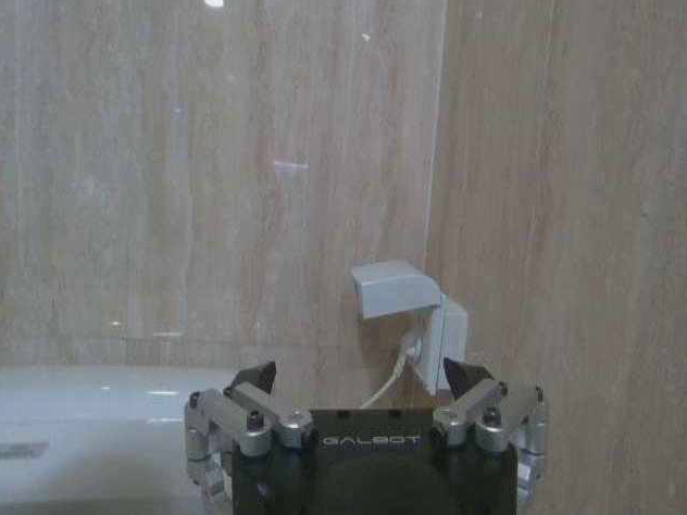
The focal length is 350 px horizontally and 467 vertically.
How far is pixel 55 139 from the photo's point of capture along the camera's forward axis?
0.486 metres

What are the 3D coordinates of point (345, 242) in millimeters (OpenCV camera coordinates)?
(2, -18, 564)

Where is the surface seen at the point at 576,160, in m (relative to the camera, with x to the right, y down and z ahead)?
(0.210, -0.066, 0.311)

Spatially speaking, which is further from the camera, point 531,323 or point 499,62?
point 499,62

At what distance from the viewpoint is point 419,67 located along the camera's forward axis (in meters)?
0.577

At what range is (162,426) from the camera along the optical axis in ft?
1.094

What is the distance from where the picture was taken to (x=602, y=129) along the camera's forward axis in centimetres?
28.7

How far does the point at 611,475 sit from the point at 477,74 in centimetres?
38.1

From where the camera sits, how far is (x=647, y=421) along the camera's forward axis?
23.6 cm

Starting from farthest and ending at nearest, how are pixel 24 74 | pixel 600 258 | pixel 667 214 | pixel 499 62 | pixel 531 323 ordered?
1. pixel 24 74
2. pixel 499 62
3. pixel 531 323
4. pixel 600 258
5. pixel 667 214

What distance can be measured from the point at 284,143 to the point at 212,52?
0.461 ft

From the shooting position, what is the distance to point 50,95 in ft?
1.581

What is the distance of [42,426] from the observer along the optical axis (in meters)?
0.308

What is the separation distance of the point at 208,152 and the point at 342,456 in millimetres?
477

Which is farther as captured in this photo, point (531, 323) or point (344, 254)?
point (344, 254)

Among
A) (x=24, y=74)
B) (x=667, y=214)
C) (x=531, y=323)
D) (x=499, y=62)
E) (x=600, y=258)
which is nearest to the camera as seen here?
(x=667, y=214)

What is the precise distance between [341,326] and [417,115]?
289mm

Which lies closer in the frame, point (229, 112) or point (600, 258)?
point (600, 258)

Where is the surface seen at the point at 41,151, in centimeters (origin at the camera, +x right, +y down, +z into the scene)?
(-41.7, -10.9, 48.3)

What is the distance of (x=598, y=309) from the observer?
10.98 inches

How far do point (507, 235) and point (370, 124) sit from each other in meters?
0.263

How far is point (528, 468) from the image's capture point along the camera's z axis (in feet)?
0.510

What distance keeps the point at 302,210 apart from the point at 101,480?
35.8 cm
